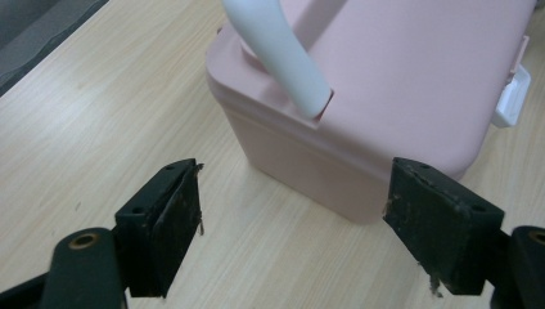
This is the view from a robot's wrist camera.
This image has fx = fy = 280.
> How far away from the viewer does the pink box located at [386, 97] sit?
About 0.140 metres
> What's the depth of the point at [13, 231] in this frame?
About 0.285 metres
> How far is the point at [426, 88] from me, looking through this camera?
About 0.141 metres
> At what distance from the camera does the point at [0, 198] appear?
About 0.301 metres
> Quick one: depth of the point at [135, 138]?
About 0.315 metres
> How much distance separates the camera from the point at [90, 86]?
About 0.351 metres
